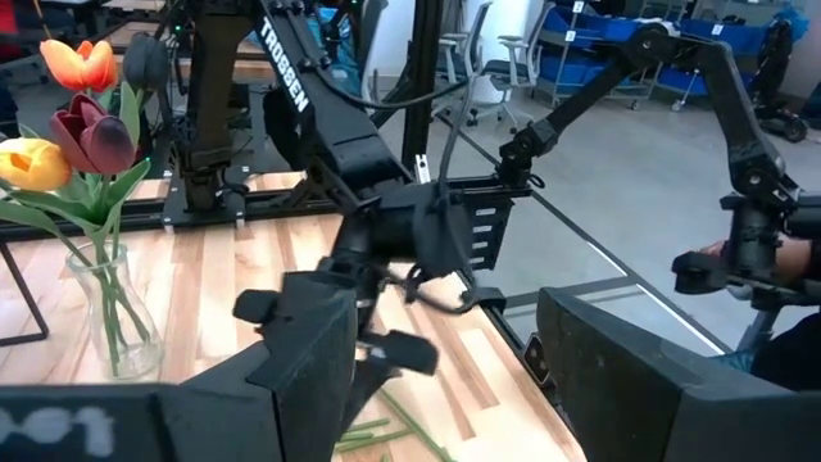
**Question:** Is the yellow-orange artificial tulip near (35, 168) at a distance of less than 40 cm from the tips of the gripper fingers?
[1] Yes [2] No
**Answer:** 1

